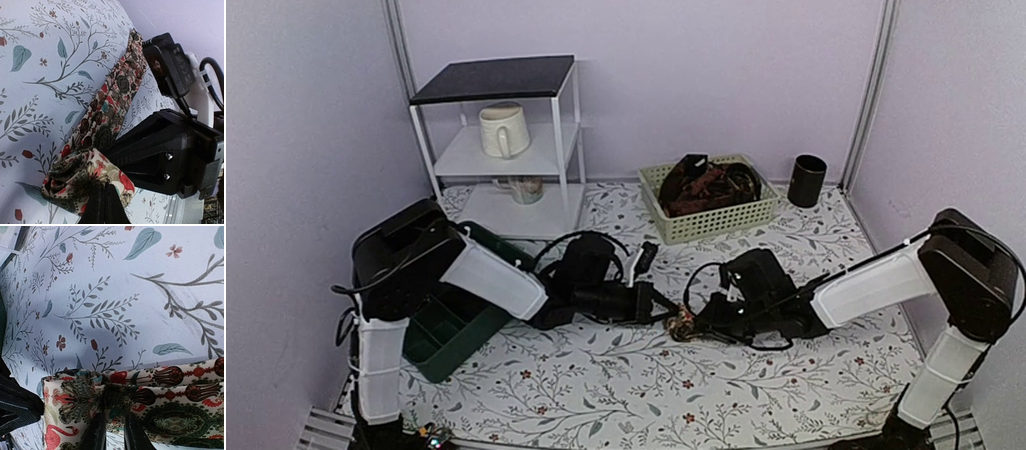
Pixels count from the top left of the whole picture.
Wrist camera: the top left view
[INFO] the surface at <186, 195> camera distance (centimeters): 12
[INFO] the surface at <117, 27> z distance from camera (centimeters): 34
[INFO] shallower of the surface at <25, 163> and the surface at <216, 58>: surface at <25, 163>
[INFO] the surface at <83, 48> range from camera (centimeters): 21
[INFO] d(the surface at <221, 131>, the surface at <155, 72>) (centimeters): 9
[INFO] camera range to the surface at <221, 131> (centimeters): 14
